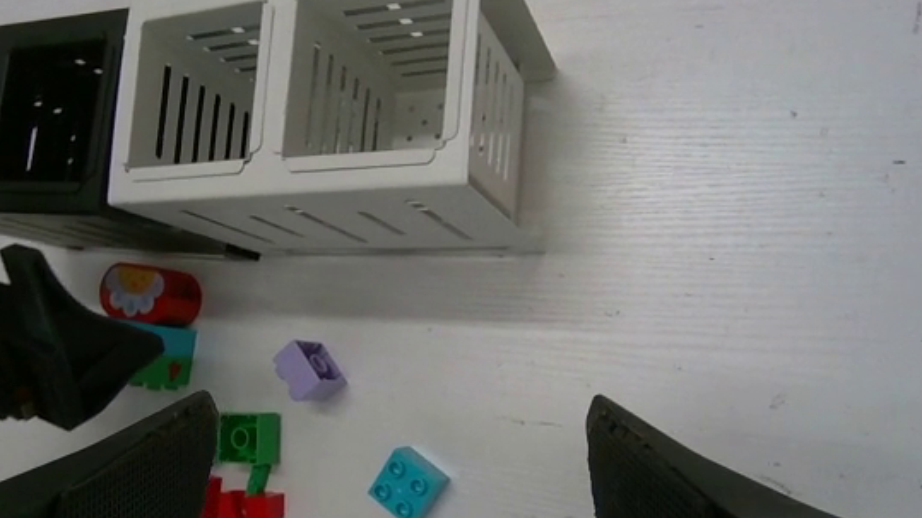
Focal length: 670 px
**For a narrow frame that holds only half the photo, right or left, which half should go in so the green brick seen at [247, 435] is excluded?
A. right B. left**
A

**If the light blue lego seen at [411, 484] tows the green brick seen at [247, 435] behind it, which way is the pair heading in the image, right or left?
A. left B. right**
B

